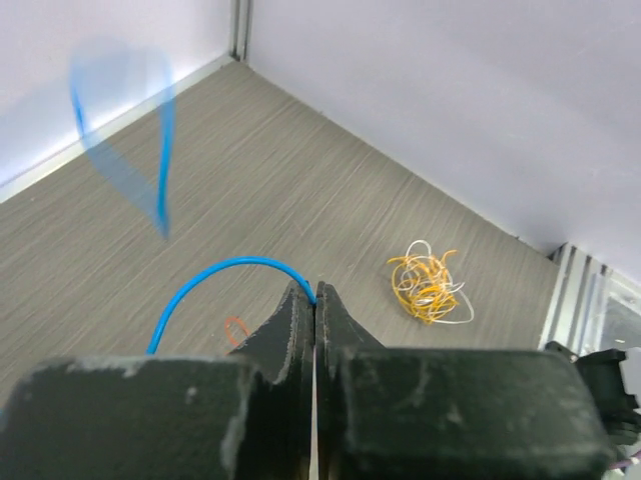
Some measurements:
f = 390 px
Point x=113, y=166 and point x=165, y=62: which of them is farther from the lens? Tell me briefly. From the camera's viewpoint, the farther of point x=113, y=166 and point x=165, y=62 is point x=165, y=62.
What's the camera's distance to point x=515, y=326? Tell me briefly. Point x=515, y=326 appears at a camera distance of 582 millimeters.
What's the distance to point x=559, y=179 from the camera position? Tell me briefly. The range from the camera to point x=559, y=179 is 627 millimeters.
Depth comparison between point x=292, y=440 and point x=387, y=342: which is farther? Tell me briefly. Checking point x=292, y=440 against point x=387, y=342, the farther from the camera turns out to be point x=387, y=342.
